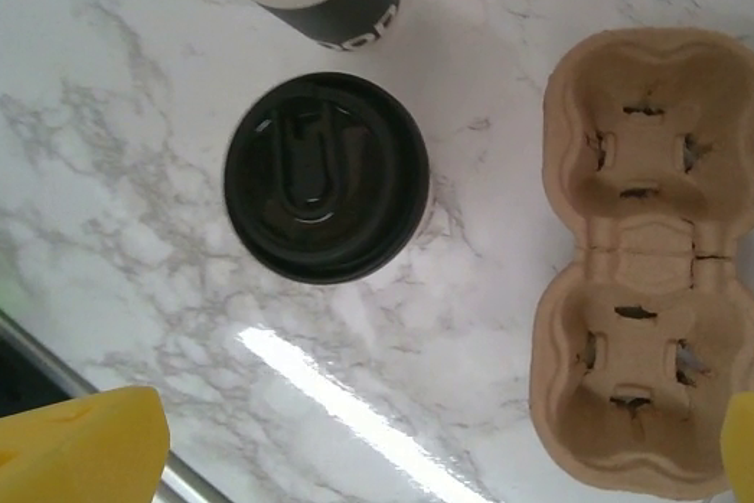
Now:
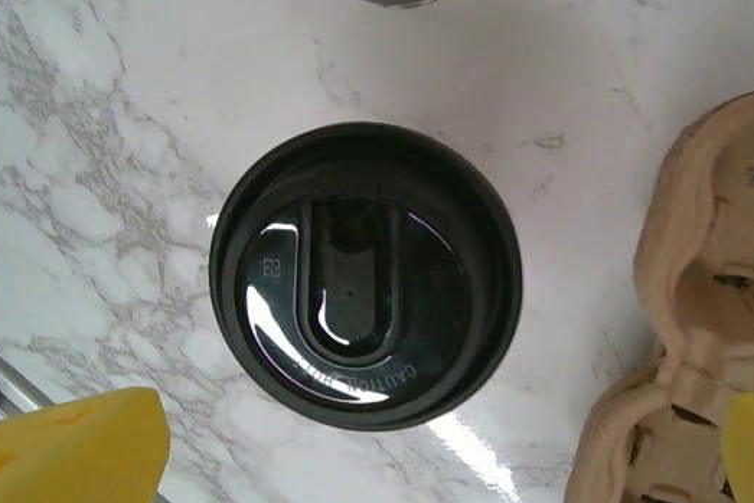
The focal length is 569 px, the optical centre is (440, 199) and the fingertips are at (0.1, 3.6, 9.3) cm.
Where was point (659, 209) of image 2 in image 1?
[544, 131]
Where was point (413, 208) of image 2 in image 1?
[337, 102]
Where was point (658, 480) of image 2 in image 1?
[619, 379]
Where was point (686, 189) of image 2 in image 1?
[556, 110]
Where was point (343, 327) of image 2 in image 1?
[306, 191]
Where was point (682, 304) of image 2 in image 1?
[578, 198]
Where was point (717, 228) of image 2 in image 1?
[609, 154]
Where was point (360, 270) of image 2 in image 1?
[311, 149]
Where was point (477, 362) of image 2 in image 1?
[399, 208]
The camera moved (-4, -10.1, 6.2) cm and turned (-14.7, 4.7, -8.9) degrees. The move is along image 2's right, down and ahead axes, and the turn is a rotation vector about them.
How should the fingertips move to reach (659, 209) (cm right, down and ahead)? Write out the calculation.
Same point in image 1: (544, 131)
Lens distortion: small
Without the rotation = (544, 131) rotated by (14.7, -4.7, 8.9) degrees = (523, -8)
Disparity in y = -8 - 209 = -217 px
Pixels from centre = -8 - 199 = -207 px
Depth = (focal length · move down - pixels from centre · move ahead) / disparity = (569 · (-10.1) - (-207) · 6.2) / (-217) = (-5746.9 - (-1283.4)) / (-217) = -4463.5 / (-217) = 20.6 cm
Right of the camera = (x - centre x) · depth / focal length = (659 - 440) · 20.6 / 569 = 7.9 cm
Down from the camera = (y - centre y) · depth / focal length = (209 - 199) · 20.6 / 569 = 0.4 cm
Offset = (right, down, depth) - fingertips = (7.9, 0.4, 20.6) - (0.1, 3.6, 9.3) = (7.8, -3.2, 11.3) cm
If I closed now, would that point be between the fingertips? no
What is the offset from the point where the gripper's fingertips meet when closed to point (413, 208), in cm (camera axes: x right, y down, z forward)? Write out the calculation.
Same point in image 1: (337, 102)
Lens distortion: small
Without the rotation = (337, 102) rotated by (14.7, -4.7, 8.9) degrees = (307, -83)
Disparity in y = -83 - 208 = -291 px
Pixels from centre = -83 - 199 = -282 px
Depth = (focal length · move down - pixels from centre · move ahead) / disparity = (569 · (-10.1) - (-282) · 6.2) / (-291) = (-5746.9 - (-1748.4)) / (-291) = -3998.5 / (-291) = 13.7 cm
Right of the camera = (x - centre x) · depth / focal length = (413 - 440) · 13.7 / 569 = -0.7 cm
Down from the camera = (y - centre y) · depth / focal length = (208 - 199) · 13.7 / 569 = 0.2 cm
Offset = (right, down, depth) - fingertips = (-0.7, 0.2, 13.7) - (0.1, 3.6, 9.3) = (-0.8, -3.4, 4.4) cm
If I closed now, would that point be between the fingertips? no
